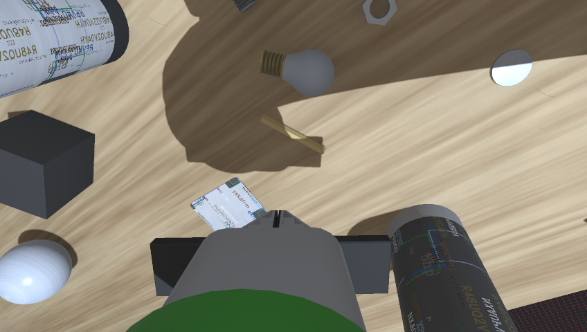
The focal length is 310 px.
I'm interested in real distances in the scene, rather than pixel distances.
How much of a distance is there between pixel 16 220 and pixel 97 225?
8.6 cm

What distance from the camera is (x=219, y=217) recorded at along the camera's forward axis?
0.863 feet

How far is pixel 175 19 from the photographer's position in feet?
0.621

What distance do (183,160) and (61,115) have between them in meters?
0.096

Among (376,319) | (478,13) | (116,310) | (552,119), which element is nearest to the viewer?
(478,13)

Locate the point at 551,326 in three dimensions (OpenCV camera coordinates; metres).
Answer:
(1.010, 0.631, 1.217)

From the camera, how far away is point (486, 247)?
0.244 meters

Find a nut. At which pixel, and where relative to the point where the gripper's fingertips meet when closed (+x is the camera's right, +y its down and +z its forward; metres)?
[381,19], offset (0.056, -0.106, -0.003)

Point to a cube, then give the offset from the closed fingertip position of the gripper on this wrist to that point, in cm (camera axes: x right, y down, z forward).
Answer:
[43, 162], offset (-15.1, -2.9, 2.8)

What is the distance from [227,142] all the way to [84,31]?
103 mm

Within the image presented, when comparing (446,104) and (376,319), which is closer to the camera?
(446,104)

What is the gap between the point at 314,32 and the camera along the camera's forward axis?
7.20 inches

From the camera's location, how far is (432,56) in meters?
0.181

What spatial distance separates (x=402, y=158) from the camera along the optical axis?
0.215m

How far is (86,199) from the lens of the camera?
0.274 m

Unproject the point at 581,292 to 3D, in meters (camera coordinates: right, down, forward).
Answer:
(1.033, 0.455, 1.114)

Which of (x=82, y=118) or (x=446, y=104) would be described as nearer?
(x=446, y=104)

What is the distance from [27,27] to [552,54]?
0.260 meters

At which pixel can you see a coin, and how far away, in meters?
[511, 67], 0.177 meters

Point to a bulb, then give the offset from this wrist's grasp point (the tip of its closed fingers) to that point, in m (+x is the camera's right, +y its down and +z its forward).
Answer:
(300, 70), offset (0.012, -0.080, 0.000)

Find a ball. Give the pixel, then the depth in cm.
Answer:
(34, 271), 26.7 cm

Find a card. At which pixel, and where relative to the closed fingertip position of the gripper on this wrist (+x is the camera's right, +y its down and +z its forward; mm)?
[228, 206], offset (-45, 6, 86)

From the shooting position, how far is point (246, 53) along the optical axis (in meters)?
0.194
